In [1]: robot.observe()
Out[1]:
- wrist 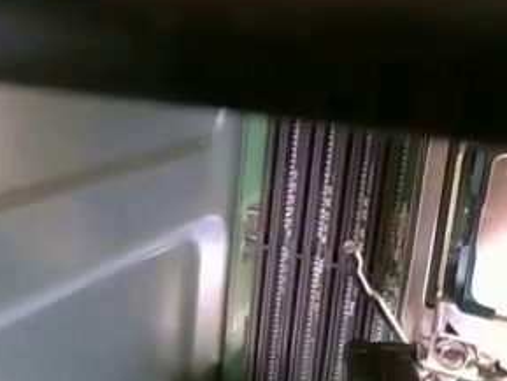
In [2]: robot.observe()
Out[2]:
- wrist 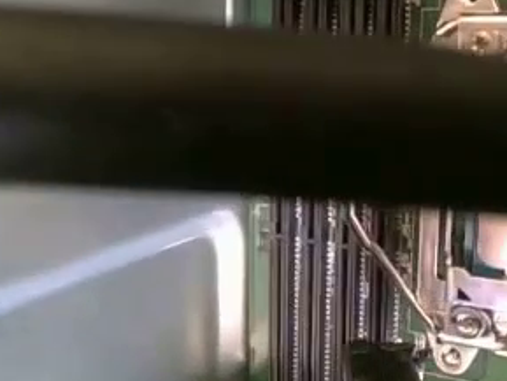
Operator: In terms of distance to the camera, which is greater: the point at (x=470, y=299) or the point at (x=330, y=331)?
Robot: the point at (x=330, y=331)
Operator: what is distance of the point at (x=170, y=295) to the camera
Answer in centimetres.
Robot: 19.0 cm
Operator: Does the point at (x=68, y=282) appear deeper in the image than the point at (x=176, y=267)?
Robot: no
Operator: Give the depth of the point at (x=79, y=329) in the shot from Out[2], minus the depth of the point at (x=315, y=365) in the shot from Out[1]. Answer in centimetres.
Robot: -3.5 cm
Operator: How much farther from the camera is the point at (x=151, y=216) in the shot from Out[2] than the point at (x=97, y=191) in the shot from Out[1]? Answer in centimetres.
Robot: 2.5 cm
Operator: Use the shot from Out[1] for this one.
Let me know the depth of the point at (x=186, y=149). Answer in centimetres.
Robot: 17.5 cm
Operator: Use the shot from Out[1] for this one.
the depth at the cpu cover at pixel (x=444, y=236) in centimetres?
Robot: 16.9 cm
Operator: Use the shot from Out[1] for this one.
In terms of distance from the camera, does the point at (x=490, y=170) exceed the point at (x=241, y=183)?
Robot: no
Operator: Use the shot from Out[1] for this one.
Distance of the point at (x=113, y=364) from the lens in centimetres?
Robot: 17.5 cm
